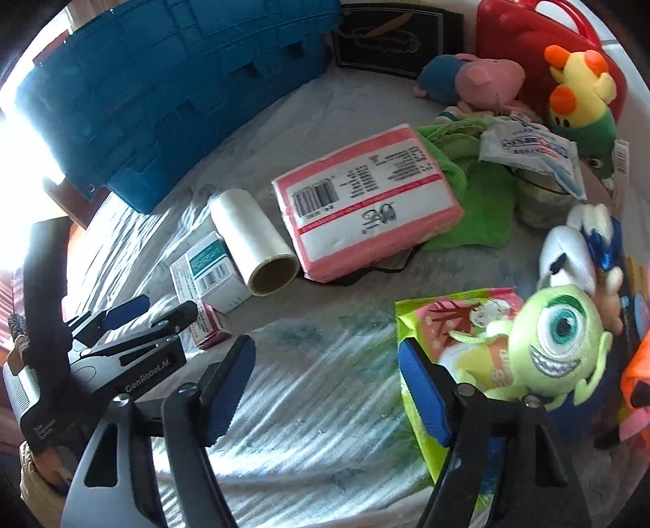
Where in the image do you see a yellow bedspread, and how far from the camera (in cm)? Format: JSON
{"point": null, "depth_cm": null}

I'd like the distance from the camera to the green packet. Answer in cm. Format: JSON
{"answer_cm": 14.5}

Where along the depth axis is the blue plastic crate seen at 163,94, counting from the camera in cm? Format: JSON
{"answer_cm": 18.1}

